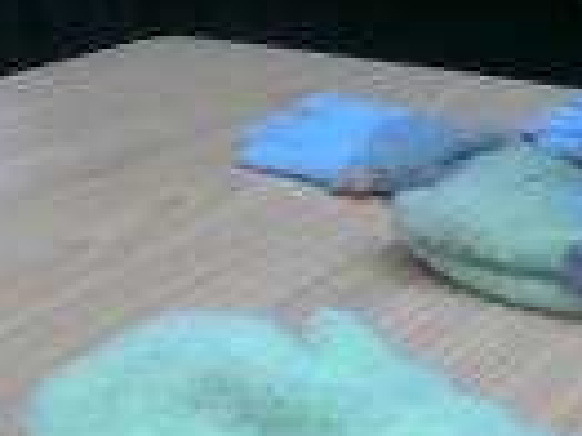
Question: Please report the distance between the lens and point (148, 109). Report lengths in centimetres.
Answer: 52.7 centimetres

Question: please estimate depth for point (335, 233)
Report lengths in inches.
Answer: 13.8 inches

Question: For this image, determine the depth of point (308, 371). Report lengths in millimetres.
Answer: 224 millimetres

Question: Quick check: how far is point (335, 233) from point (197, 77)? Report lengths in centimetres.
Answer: 25.7 centimetres

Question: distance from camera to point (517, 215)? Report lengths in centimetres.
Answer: 28.9 centimetres

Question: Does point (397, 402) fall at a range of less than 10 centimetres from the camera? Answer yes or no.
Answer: No

